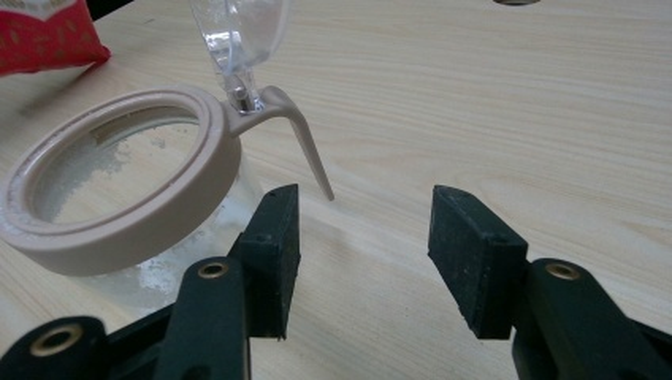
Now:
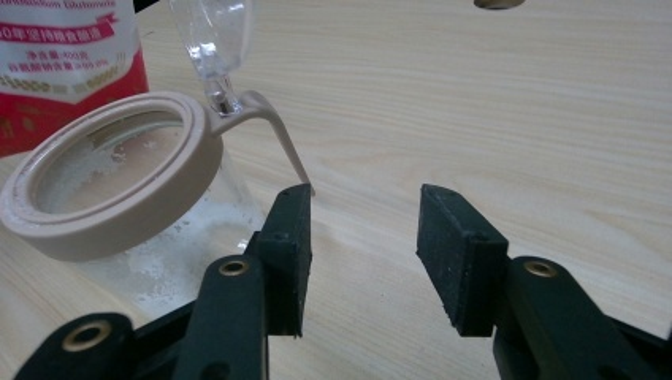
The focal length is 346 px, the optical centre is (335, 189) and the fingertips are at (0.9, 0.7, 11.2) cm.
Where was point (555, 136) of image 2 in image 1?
[583, 141]
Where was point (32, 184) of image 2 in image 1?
[29, 186]
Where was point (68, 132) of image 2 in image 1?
[70, 127]
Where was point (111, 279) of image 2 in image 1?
[117, 294]
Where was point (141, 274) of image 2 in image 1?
[151, 289]
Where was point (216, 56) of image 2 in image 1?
[240, 48]
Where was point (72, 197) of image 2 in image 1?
[73, 199]
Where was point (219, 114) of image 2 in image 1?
[239, 112]
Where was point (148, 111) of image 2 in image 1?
[157, 106]
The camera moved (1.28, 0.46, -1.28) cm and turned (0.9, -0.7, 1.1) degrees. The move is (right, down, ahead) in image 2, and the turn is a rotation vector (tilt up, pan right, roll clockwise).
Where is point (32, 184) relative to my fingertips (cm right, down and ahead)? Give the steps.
Same point in image 1: (29, 186)
Lens distortion: small
With the camera's turn undone = (29, 186) rotated by (-0.9, 0.7, -1.1) degrees = (36, 197)
Shift in y = 197 - 184 = 13 px
Pixels from centre = 197 - 189 = 8 px
Depth = (focal length * move down - pixels from centre * move ahead) / shift = (346 * 0.46 - 8 * (-1.28)) / 13 = (159.16 - (-10.24)) / 13 = 169.4 / 13 = 13.0 cm
Right of the camera = (x - centre x) * depth / focal length = (32 - 335) * 13.0 / 346 = -11.4 cm
Down from the camera = (y - centre y) * depth / focal length = (184 - 189) * 13.0 / 346 = -0.2 cm
Offset = (right, down, depth) - fingertips = (-11.4, -0.2, 13.0) - (0.9, 0.7, 11.2) = (-12.3, -0.9, 1.8) cm
Between the fingers? no
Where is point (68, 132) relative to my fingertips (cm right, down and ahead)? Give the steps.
Same point in image 1: (70, 127)
Lens distortion: small
With the camera's turn undone = (70, 127) rotated by (-0.9, 0.7, -1.1) degrees = (76, 138)
Shift in x = 76 - 68 = 8 px, too small to triangulate
Depth by eye: about 14.8 cm
Right of the camera = (x - centre x) * depth / focal length = (68 - 335) * 14.8 / 346 = -11.4 cm
Down from the camera = (y - centre y) * depth / focal length = (132 - 189) * 14.8 / 346 = -2.4 cm
Offset = (right, down, depth) - fingertips = (-11.4, -2.4, 14.8) - (0.9, 0.7, 11.2) = (-12.3, -3.1, 3.6) cm
Between the fingers? no
